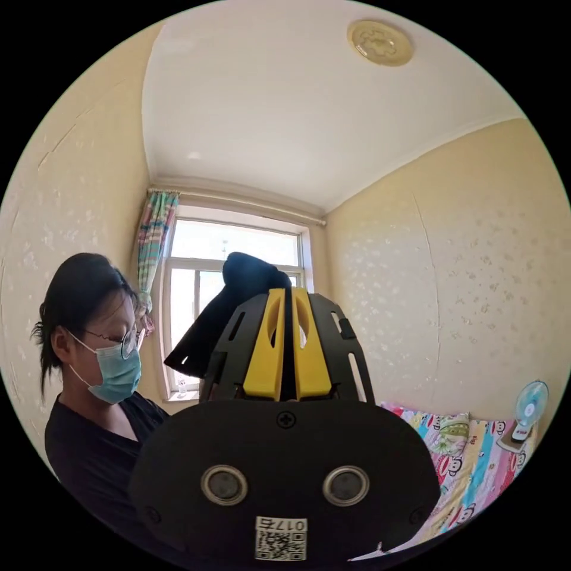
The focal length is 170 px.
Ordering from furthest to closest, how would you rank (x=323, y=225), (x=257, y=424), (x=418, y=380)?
(x=323, y=225) > (x=418, y=380) > (x=257, y=424)

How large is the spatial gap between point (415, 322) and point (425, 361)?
1.367 ft

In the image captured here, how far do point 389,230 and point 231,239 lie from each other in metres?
2.027

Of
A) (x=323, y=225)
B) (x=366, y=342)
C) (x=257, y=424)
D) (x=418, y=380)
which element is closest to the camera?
(x=257, y=424)

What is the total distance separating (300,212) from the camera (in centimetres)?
232.9

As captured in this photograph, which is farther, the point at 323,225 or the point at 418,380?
the point at 323,225

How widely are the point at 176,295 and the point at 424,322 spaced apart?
270.7 cm

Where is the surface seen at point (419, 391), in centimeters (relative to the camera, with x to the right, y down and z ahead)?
(137.7, 100.7, 118.6)

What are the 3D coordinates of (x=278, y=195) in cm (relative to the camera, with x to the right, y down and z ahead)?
(-10.6, -137.3, 212.8)

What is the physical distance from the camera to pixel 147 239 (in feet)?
4.328

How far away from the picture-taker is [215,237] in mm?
2063

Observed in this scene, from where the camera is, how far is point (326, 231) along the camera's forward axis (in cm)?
255.8

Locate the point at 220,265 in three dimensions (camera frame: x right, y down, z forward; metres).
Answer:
(-0.829, -0.348, 2.020)

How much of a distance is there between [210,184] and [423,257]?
2568 millimetres

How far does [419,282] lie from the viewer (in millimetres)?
1339

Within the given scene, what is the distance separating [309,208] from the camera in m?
2.394

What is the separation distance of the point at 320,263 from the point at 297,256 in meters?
0.412

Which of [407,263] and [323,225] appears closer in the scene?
[407,263]

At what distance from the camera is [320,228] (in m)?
2.558

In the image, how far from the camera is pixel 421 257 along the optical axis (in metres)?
1.303

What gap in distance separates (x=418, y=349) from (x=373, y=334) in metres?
0.574

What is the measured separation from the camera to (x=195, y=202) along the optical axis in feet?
5.506
